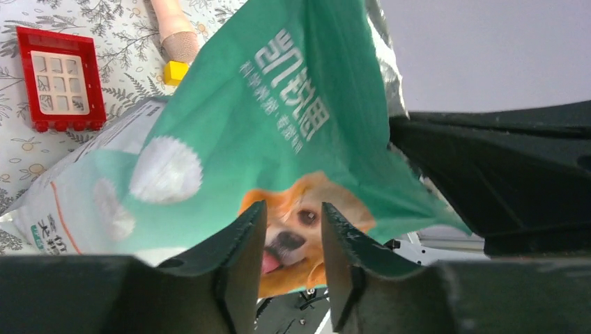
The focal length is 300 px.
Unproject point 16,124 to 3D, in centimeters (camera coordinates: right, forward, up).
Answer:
(-29.2, 30.8, 4.8)

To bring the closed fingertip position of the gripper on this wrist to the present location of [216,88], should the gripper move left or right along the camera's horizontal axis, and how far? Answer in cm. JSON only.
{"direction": "left", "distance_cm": 3.4}

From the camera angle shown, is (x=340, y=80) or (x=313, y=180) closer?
(x=340, y=80)

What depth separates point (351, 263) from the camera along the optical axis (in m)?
0.075

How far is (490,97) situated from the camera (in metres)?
0.568

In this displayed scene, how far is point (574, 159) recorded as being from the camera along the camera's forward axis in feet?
0.368

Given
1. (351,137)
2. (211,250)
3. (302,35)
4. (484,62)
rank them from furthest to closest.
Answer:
(484,62)
(351,137)
(302,35)
(211,250)

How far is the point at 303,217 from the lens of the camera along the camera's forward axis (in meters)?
0.180

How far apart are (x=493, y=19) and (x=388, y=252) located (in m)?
0.586

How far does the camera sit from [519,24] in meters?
0.487

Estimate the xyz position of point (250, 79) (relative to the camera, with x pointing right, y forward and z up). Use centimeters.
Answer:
(-2.1, 13.5, 4.1)

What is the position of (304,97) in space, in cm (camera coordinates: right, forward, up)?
(0.3, 14.4, 3.5)

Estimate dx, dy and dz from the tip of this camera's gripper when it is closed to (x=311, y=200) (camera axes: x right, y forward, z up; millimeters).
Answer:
(10, 25, 1)

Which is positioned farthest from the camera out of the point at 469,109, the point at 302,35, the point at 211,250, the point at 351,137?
the point at 469,109

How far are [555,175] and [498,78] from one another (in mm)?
533

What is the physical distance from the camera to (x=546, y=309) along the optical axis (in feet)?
0.100

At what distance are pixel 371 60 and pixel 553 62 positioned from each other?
0.550 meters

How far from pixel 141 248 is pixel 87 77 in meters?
0.284

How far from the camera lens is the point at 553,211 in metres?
0.129

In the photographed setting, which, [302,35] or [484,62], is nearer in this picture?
[302,35]

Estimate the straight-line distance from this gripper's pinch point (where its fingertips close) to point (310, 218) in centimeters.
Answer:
3.3

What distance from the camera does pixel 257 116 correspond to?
0.140 meters

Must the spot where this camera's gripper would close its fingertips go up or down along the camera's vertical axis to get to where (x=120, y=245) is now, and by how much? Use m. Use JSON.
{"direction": "down", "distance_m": 0.025}

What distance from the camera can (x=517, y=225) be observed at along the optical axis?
14.5 centimetres

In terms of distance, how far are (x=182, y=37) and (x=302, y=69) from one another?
1.079 feet
